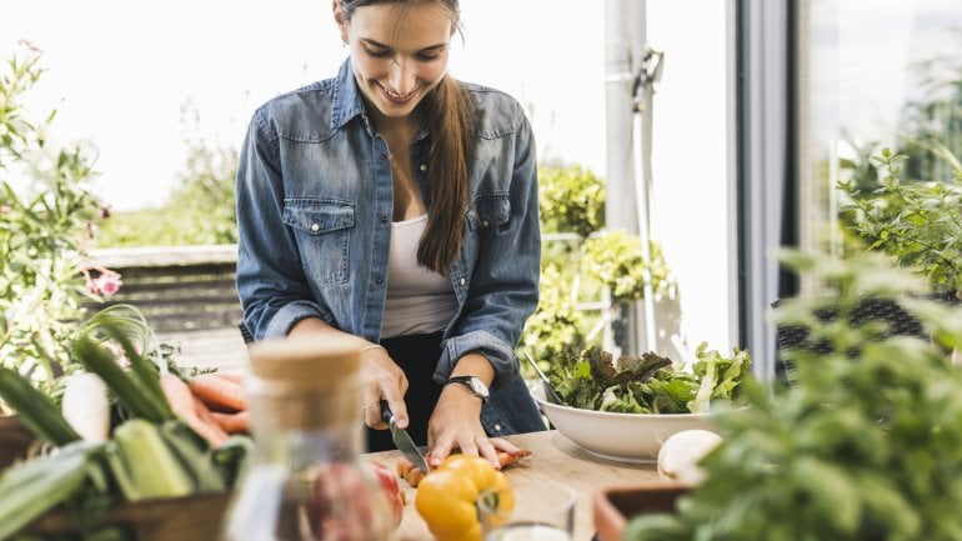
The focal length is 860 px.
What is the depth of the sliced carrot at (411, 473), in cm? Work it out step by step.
Edge pixels: (396, 463), (420, 481)
Real size ≈ 4.2 cm
Size in the image = √((420 - 396)² + (481 - 463)²) = 30 px
Distance = focal length × real size / size in the image = 860 × 4.2 / 30 = 120.4 cm
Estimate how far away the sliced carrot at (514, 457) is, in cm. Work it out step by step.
Edge pixels: (498, 461), (529, 451)
Real size ≈ 4.9 cm
Size in the image = √((529 - 498)² + (461 - 451)²) = 33 px
Distance = focal length × real size / size in the image = 860 × 4.9 / 33 = 127.7 cm
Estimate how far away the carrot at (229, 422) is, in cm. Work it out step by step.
Edge pixels: (209, 419), (248, 419)
Real size ≈ 4.1 cm
Size in the image = 248 - 209 = 39 px
Distance = focal length × real size / size in the image = 860 × 4.1 / 39 = 90.4 cm
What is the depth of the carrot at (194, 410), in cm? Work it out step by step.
Edge pixels: (161, 377), (220, 445)
Real size ≈ 9.3 cm
Size in the image = √((220 - 161)² + (445 - 377)²) = 90 px
Distance = focal length × real size / size in the image = 860 × 9.3 / 90 = 88.9 cm
